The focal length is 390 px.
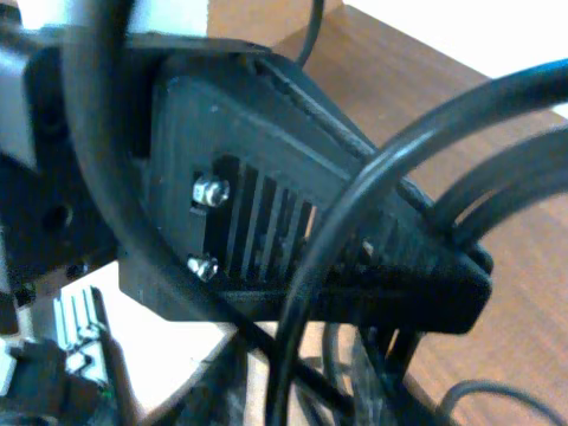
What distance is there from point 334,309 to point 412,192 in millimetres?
32

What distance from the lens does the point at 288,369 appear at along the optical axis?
0.288ft

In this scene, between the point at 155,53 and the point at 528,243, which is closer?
the point at 155,53

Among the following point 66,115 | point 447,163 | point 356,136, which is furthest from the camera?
point 447,163

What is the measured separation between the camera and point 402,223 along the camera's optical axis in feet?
0.247

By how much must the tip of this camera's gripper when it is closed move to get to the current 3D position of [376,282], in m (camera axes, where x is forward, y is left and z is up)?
(-0.011, -0.017, 0.019)

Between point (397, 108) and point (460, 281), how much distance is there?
0.640 metres

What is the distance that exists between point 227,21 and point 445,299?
0.878m

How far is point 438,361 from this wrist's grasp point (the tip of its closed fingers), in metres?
0.388

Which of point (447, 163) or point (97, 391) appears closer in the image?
point (97, 391)

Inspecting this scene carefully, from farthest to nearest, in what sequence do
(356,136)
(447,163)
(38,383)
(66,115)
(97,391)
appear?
(447,163) → (97,391) → (38,383) → (356,136) → (66,115)

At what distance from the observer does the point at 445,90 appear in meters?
0.650

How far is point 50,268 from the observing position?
82 mm

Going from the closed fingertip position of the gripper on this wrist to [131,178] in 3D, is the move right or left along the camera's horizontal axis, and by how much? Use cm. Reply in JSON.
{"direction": "left", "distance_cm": 3.5}

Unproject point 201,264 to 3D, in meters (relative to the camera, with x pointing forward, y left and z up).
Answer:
(0.092, 0.019, -0.012)

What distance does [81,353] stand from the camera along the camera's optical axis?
541 millimetres

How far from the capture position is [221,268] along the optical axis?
9.5 cm

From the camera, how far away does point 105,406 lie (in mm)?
489

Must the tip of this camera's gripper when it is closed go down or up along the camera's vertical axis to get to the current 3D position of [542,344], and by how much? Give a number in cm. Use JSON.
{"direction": "down", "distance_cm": 10.6}

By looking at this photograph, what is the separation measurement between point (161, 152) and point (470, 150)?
57.9 cm

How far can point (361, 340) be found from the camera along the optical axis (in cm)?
8.3

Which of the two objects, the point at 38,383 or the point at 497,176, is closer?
the point at 497,176

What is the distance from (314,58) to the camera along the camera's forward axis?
0.825 m

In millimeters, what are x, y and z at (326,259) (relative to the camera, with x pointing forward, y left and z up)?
(82, -9, -10)

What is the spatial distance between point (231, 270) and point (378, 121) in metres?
0.616

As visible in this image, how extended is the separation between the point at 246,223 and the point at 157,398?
0.505 m

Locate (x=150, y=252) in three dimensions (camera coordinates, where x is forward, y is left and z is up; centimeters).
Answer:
(8.5, 2.9, -0.9)
